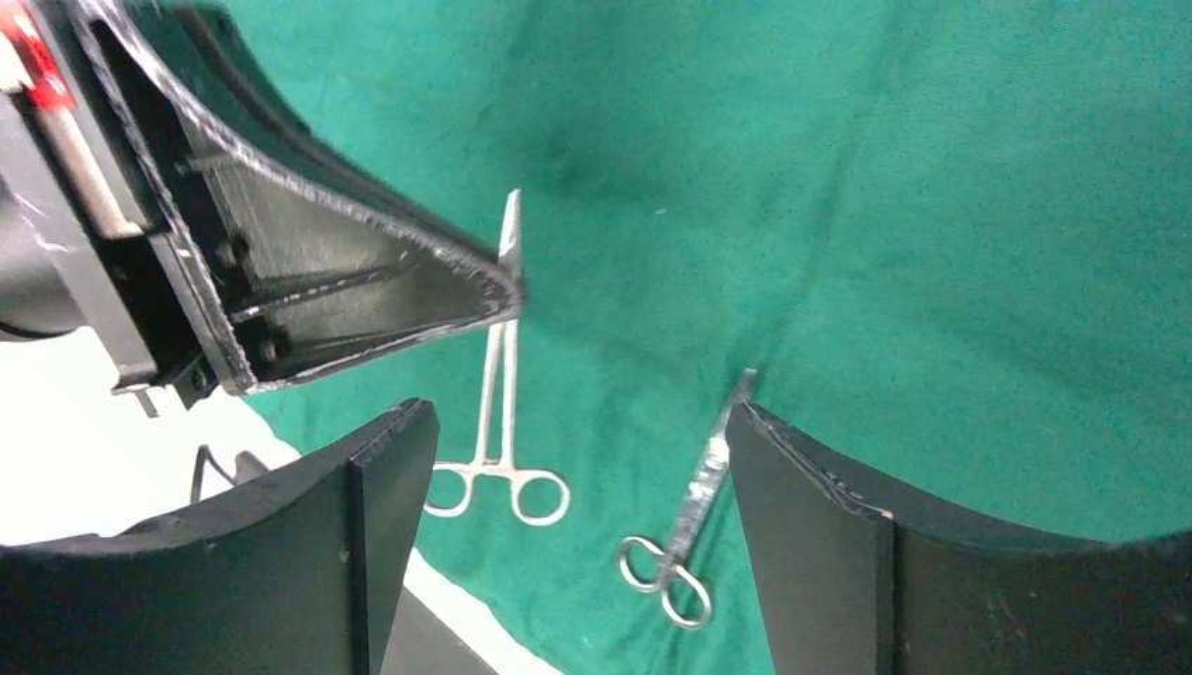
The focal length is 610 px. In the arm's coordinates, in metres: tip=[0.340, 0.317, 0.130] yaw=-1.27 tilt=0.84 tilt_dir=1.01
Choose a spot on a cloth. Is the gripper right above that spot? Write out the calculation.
Cloth: at (858, 189)
Going straight down, the gripper lands at: (755, 319)
Gap right in the picture: about 0.033 m
Gap up in the picture: about 0.052 m
Picture right, in the arm's axes = (cos(yaw), sin(yaw)) = (cos(-1.27), sin(-1.27)) = (0.296, -0.955)
Picture up, in the arm's axes = (-sin(yaw), cos(yaw)) = (0.955, 0.296)
Move = gap right * picture right + gap up * picture up = 0.033 * (0.296, -0.955) + 0.052 * (0.955, 0.296) = (0.059, -0.016) m
New position = tip + move = (0.340, 0.317) + (0.059, -0.016) = (0.399, 0.301) m
Length of the move = sqrt(0.059^2 + (-0.016)^2) = 0.061 m
Lined up (within 0.02 m)? 0.061 >= 0.02, so no
